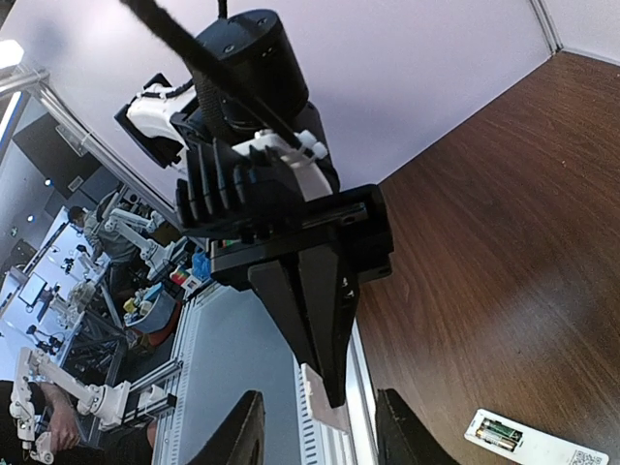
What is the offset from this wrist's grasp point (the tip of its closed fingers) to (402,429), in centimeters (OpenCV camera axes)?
(1.9, -0.7, -2.5)

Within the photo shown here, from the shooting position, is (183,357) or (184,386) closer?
(184,386)

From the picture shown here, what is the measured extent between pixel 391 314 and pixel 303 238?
34.5 cm

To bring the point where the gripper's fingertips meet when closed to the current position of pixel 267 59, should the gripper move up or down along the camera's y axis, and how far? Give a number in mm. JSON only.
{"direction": "up", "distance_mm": 141}

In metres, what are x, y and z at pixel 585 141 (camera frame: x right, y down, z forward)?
(0.429, -0.140, 0.383)

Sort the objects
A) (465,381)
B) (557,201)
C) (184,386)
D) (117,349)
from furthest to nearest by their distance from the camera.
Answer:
(117,349)
(184,386)
(557,201)
(465,381)

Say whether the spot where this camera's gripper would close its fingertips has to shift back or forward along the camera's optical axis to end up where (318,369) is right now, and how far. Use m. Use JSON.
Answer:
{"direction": "forward", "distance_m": 0.057}

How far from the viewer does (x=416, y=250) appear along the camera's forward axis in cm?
51.1

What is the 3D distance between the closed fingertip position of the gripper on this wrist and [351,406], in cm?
35.9

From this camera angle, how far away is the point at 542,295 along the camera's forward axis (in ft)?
1.04

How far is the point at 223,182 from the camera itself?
87 mm

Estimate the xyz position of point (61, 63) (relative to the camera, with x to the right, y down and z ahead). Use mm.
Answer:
(-574, -379, 522)

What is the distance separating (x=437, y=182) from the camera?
22.75 inches

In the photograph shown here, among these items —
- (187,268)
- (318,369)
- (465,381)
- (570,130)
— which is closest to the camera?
(318,369)

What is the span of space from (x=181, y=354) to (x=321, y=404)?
793 mm

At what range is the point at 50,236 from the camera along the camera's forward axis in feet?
9.85

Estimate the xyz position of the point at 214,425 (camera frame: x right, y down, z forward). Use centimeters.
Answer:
(-19.2, 37.4, 53.4)

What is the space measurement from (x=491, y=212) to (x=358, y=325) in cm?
26.7

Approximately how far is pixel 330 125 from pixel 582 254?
1.726 feet

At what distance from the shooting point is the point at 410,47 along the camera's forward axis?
1.920 feet

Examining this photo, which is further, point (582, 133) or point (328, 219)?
point (582, 133)

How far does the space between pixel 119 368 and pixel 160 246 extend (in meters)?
2.24

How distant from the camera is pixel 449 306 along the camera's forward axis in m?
0.40

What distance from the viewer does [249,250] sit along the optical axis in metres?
0.16

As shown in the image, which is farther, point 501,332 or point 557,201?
point 557,201

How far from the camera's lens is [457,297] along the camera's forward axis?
1.322ft

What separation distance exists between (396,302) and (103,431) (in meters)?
1.03
